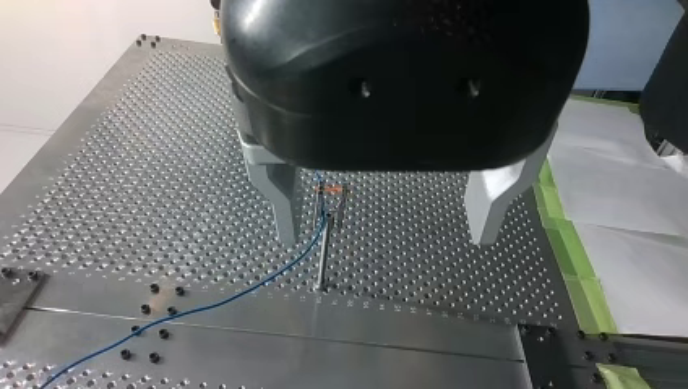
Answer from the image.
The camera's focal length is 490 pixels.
### Give the depth of the slim post at (323, 255) relative to the camera.
591 mm.

### Which one is more distant from the lens: the spot at (546, 342) or the spot at (594, 221)?
The spot at (594, 221).

### Less than 640 mm from the camera: is that where the spot at (571, 164) is? Return a boolean.
False

### Which has the larger depth value, the spot at (176, 333) or the spot at (154, 132)?
The spot at (154, 132).

### Could you tell me how far apart the spot at (546, 342) and the slim post at (323, 255) really are?
290 mm.

### Depth to the spot at (47, 34), please.
1574 mm.

### The spot at (571, 164) is how far from the spot at (594, 221)?
155 mm.

